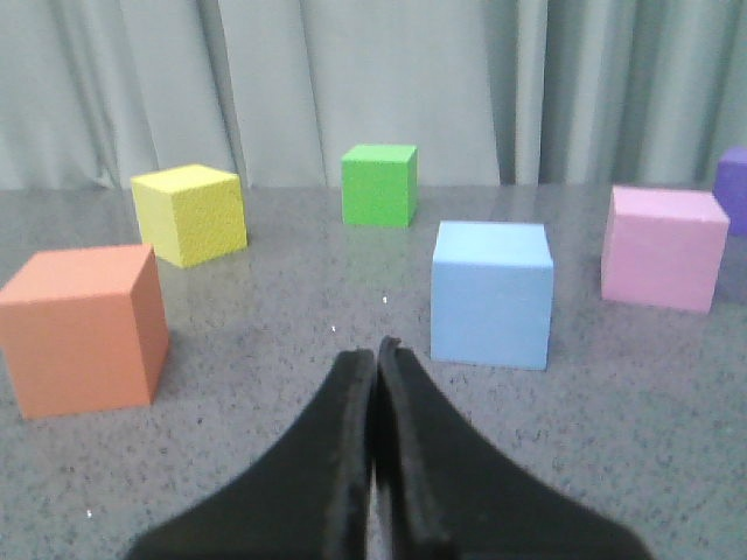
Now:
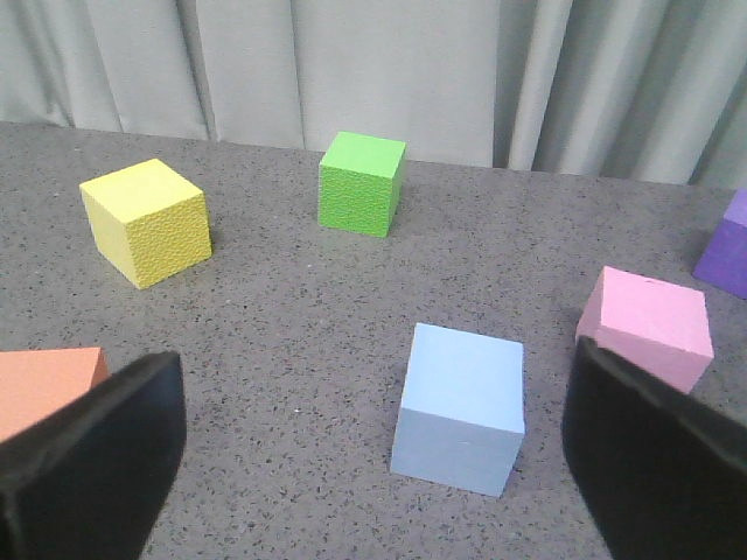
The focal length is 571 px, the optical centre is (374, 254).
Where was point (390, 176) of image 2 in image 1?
[405, 161]
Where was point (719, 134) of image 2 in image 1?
[707, 137]
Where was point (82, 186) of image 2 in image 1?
[132, 180]
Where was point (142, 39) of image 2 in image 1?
[183, 96]
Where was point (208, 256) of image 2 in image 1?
[244, 246]
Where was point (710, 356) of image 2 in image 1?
[725, 223]
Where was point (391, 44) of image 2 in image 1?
[396, 79]
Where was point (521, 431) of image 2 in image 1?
[550, 267]
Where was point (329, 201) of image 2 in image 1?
[352, 195]
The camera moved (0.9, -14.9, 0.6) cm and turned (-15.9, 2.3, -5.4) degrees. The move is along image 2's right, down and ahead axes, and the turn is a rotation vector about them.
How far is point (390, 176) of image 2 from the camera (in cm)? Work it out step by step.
In image 1: (405, 161)
Lens distortion: small
Corrected for the turn = (405, 161) rotated by (15.9, -2.3, 5.4) degrees = (401, -11)
Shift in y = -11 − 176 = -187 px
Pixels from centre = -11 − 254 = -265 px
Depth = (focal length × move down − pixels from centre × move ahead) / shift = (571 × (-14.9) − (-265) × 0.6) / (-187) = (-8507.9 − (-159)) / (-187) = -8348.9 / (-187) = 44.6 cm
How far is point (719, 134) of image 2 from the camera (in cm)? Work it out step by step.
In image 1: (707, 137)
Lens distortion: small
Corrected for the turn = (707, 137) rotated by (15.9, -2.3, 5.4) degrees = (724, -3)
Shift in y = -3 − 134 = -137 px
Pixels from centre = -3 − 254 = -257 px
Depth = (focal length × move down − pixels from centre × move ahead) / shift = (571 × (-14.9) − (-257) × 0.6) / (-137) = (-8507.9 − (-154.2)) / (-137) = -8353.7 / (-137) = 61.0 cm
